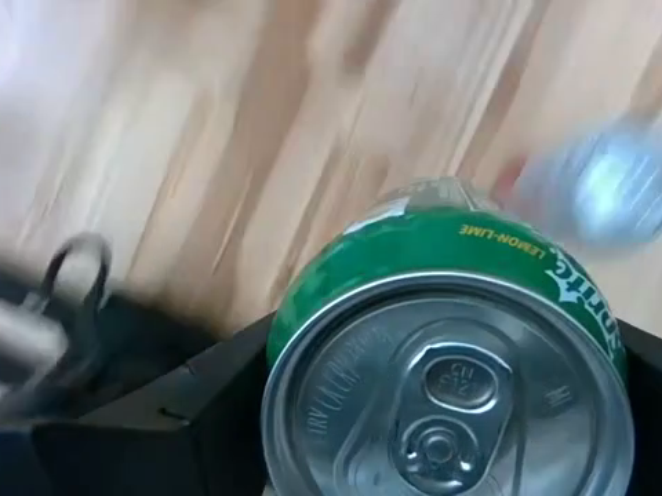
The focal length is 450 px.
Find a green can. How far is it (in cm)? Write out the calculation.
Position in the image: (450, 372)
Edge pixels: (269, 337), (617, 335)
Span in pixels = √((617 - 269)² + (337 - 335)²) = 348 px
Actual span ≈ 5.9 cm
Distance = focal length · actual span / span in pixels = 450 · 5.9 / 348 = 7.6 cm
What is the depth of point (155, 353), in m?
0.294
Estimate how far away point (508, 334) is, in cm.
6.9
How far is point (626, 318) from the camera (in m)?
0.324
